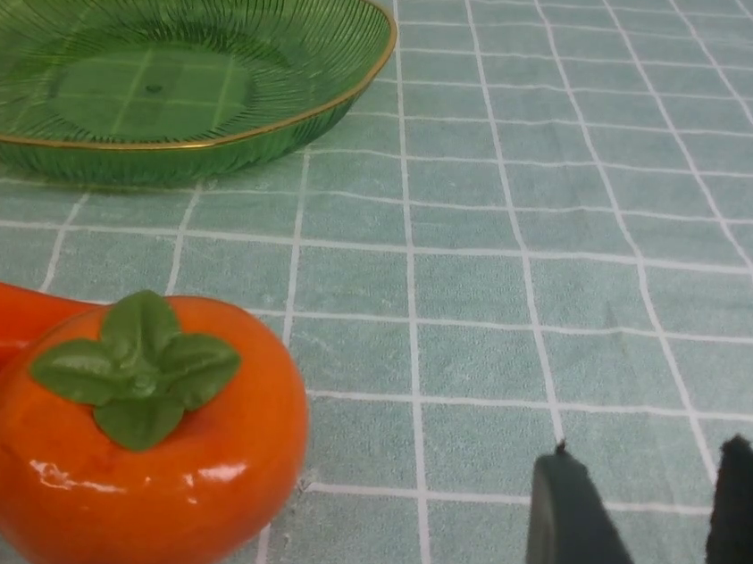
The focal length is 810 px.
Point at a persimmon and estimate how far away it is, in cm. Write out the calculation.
Pixel: (137, 445)
Edge pixels: (1, 535), (284, 346)
Apparent size = √((284 - 1)² + (535 - 346)²) = 340 px
Actual size ≈ 8.8 cm
Distance = focal length × actual size / apparent size = 810 × 8.8 / 340 = 21.0 cm
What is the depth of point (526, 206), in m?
0.374
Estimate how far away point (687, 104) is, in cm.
45.0
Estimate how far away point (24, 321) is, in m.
0.266
